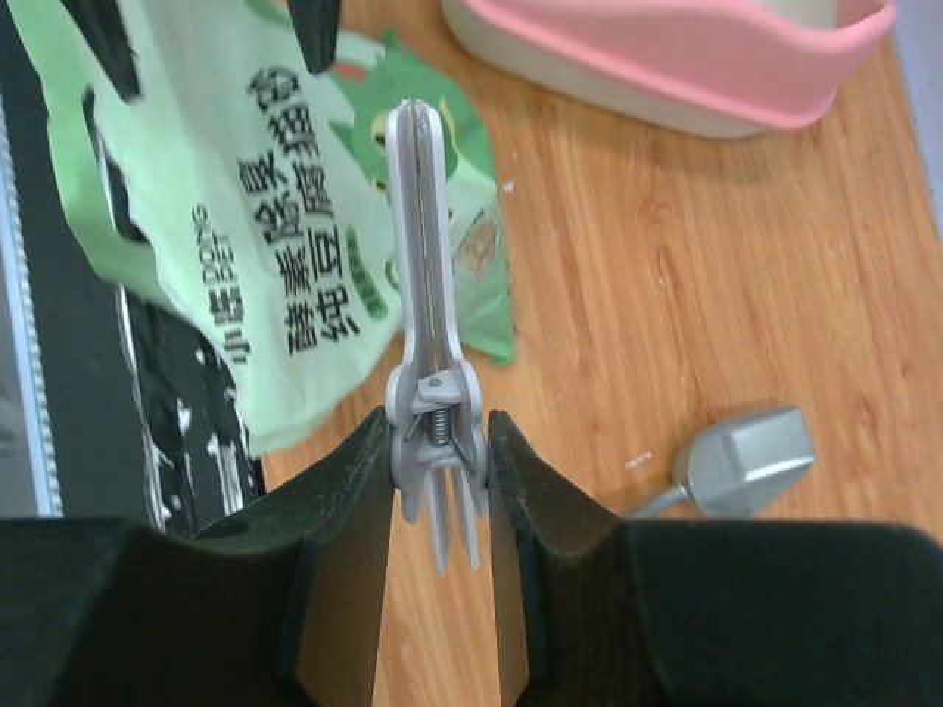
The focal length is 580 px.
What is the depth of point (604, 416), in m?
0.48
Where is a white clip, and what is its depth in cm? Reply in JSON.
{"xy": [433, 391], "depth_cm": 14.0}
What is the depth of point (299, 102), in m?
0.29
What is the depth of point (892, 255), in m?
0.58
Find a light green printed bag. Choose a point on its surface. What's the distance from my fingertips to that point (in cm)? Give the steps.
Where the fingertips would meet: at (442, 425), depth ≈ 14.9 cm
Light green printed bag: at (240, 212), depth ≈ 25.1 cm
Forward = object depth - fingertip depth = 25.1 - 14.9 = 10.2 cm
Right of the fingertips ≈ -9.3 cm
Down from the fingertips ≈ -8.0 cm
Total distance = √(forward² + right² + down²) = √(10.2² + (-9.3)² + (-8.0)²) = 16.0 cm
